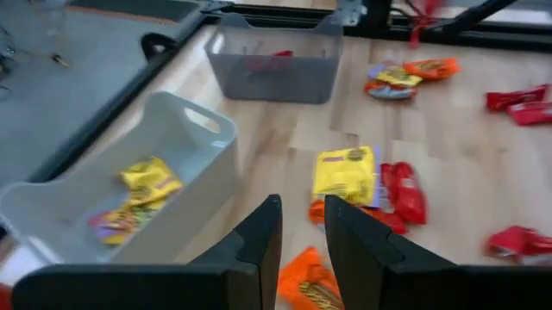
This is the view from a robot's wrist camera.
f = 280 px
### hey, could you tell me where the yellow Sour Patch packet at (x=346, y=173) is compared to the gripper's fingertips? i'd like x, y, z in millimeters, with the camera's axes being x right, y down, z forward.
67, -1, 206

### the fingertips are the origin. camera axes are x right, y down, z forward. where is the orange pack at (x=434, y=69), in millimeters?
243, -163, 341

### In millimeters, what are the coordinates of the red wrapper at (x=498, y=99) in a camera-aligned frame (x right, y down, z forward) whose origin is the gripper's fingertip point?
306, -103, 287

